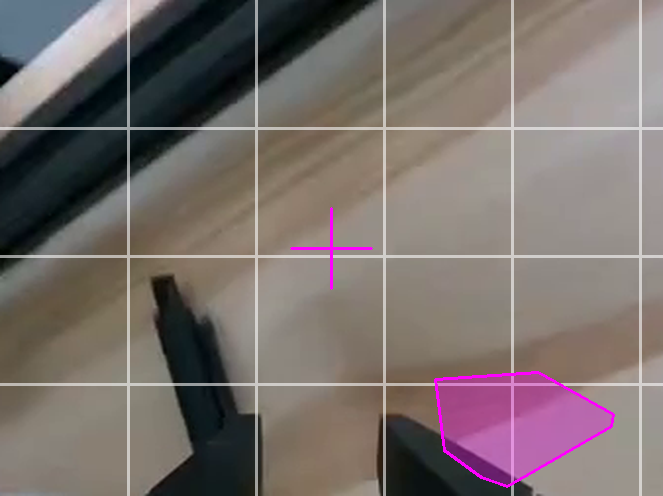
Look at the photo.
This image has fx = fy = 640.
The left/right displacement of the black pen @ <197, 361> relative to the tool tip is 3.0 cm to the left.
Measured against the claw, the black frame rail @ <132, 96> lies left.
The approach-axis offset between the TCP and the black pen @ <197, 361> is 5.6 cm.
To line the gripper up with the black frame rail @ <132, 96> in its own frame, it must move 5.8 cm up.
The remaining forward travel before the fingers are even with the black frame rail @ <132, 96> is 7.3 cm.
